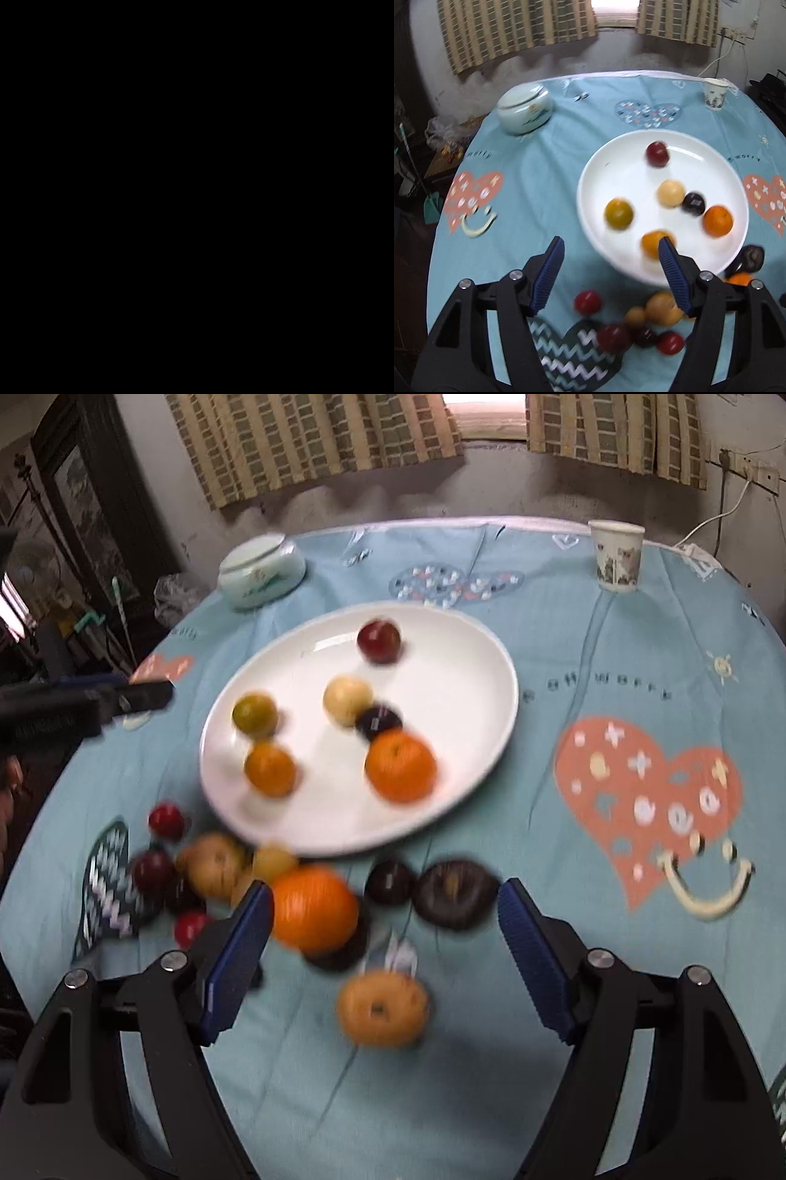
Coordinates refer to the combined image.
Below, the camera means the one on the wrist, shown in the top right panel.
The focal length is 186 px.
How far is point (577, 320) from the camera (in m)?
0.179
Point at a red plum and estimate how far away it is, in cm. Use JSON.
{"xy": [657, 154], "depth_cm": 27.8}
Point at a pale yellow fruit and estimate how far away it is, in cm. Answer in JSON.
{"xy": [671, 193], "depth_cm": 24.1}
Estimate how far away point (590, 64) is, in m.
0.876
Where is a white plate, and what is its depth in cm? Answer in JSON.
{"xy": [617, 169], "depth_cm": 29.7}
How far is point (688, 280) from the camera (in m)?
0.071
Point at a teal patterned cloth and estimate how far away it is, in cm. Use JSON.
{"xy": [538, 169], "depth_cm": 30.6}
